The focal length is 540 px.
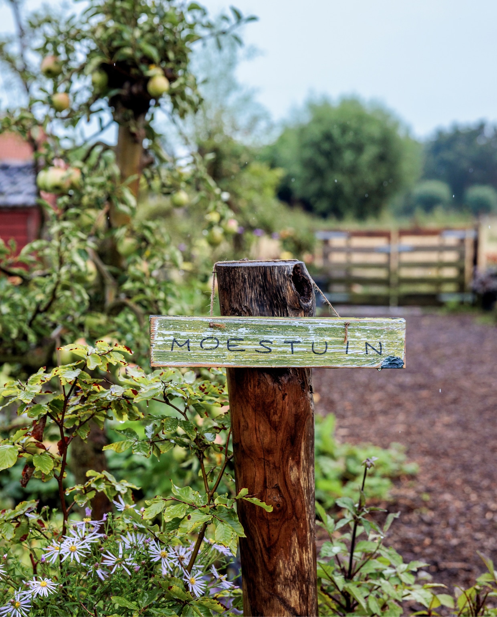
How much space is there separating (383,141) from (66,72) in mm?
16590

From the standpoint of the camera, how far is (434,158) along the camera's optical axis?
28594 mm

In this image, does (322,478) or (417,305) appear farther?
(417,305)

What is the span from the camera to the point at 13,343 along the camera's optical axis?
71.1 inches

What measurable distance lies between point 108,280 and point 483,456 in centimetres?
257

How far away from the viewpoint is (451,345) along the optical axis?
6.29 m

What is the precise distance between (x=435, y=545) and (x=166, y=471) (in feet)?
3.89

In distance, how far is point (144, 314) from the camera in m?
1.76

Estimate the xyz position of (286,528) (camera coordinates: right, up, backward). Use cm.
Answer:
(7, -41, -102)

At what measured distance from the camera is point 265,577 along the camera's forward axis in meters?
1.02

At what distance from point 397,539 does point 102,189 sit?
1.88 meters

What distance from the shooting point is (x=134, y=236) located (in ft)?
5.70

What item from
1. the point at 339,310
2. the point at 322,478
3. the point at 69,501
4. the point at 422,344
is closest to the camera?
the point at 69,501

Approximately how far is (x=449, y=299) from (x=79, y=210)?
347 inches

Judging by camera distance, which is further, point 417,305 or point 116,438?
point 417,305

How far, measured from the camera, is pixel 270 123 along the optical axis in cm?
989

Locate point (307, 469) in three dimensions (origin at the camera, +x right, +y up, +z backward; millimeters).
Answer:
(114, -311, -1051)

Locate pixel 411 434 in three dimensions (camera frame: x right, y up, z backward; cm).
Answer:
(110, -85, -367)

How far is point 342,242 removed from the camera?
1031cm

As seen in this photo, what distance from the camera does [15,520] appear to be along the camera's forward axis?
1058 mm

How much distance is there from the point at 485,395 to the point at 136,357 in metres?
3.56

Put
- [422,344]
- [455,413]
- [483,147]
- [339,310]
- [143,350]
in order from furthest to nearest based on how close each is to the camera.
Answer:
[483,147] > [339,310] > [422,344] > [455,413] > [143,350]

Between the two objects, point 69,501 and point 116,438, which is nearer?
point 69,501
